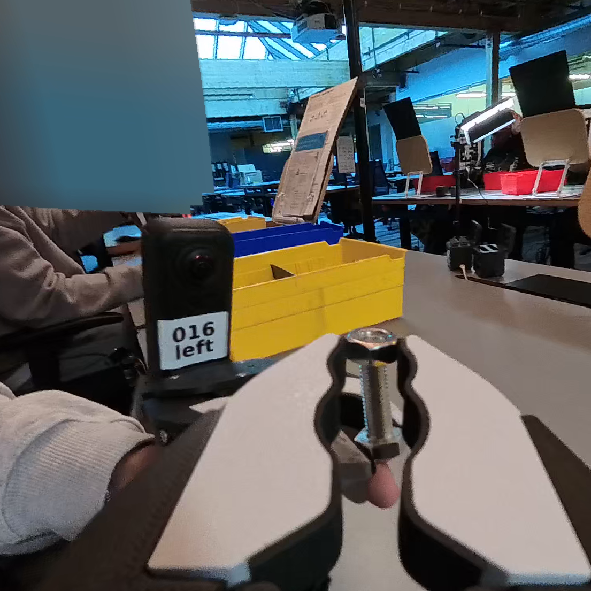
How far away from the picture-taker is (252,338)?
570mm

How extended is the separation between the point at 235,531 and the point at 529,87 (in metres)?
2.350

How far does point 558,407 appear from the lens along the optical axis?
0.352m

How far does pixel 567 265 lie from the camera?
86.48 inches

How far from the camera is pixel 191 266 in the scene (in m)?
0.244

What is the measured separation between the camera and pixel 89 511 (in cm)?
26.9

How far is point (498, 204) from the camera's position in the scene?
7.097 ft

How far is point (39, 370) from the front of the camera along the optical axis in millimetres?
1015

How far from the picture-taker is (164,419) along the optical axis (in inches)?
7.27

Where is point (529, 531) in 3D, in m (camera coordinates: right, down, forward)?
(0.038, 0.038, 0.059)

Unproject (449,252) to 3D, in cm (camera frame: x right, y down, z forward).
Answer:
(32.8, -8.6, 88.5)

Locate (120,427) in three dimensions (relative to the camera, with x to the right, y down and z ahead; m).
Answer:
(-0.112, 0.090, 0.300)

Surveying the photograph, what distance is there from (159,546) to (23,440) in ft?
0.865

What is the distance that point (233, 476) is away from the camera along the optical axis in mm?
78
